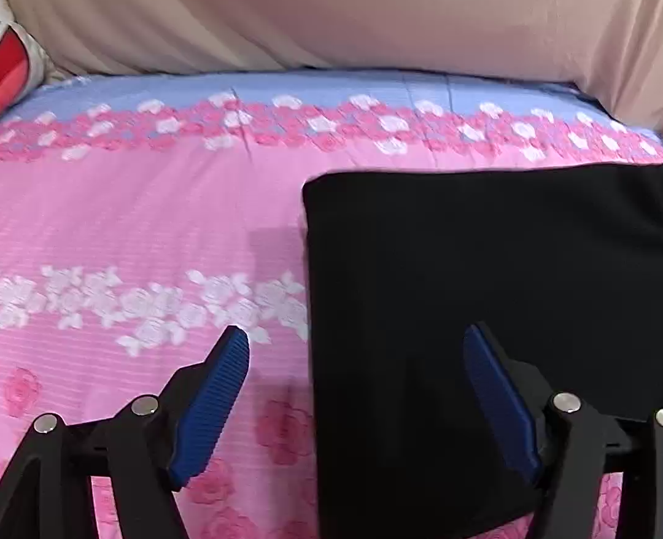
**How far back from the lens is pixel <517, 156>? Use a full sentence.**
From the viewpoint of this photo, pixel <517, 156> is 16.8 inches away.

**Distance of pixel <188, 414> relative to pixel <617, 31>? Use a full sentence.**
Pixel <188, 414> lies at a distance from pixel <617, 31> of about 27.7 inches.

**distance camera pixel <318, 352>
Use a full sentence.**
Measured from the camera, pixel <318, 352> is 9.5 inches away.

